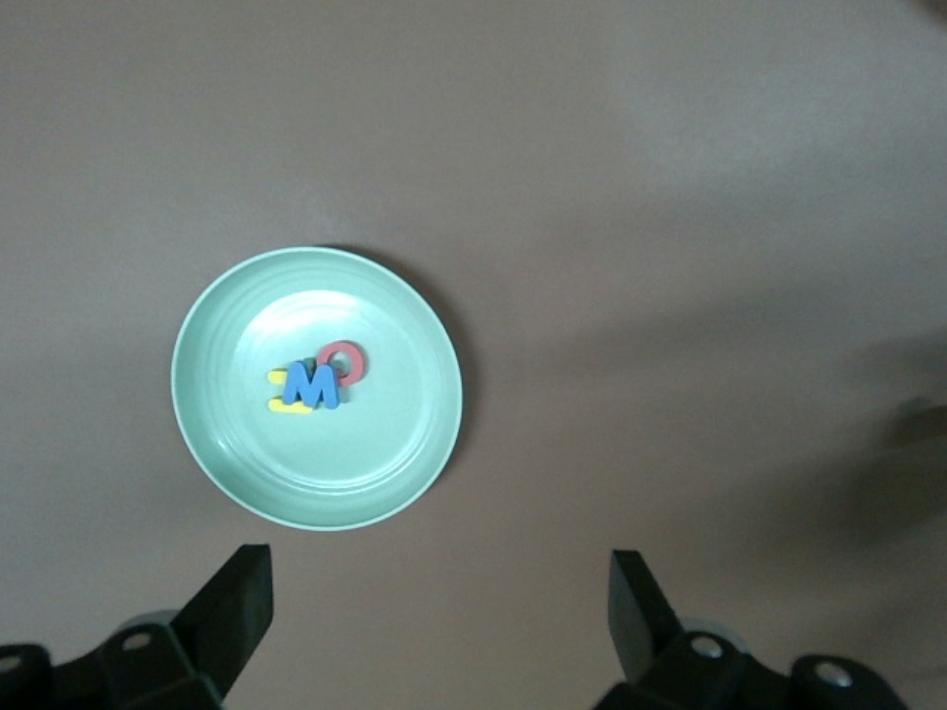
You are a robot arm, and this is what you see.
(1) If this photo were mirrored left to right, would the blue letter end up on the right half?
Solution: Yes
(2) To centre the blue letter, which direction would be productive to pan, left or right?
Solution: Left
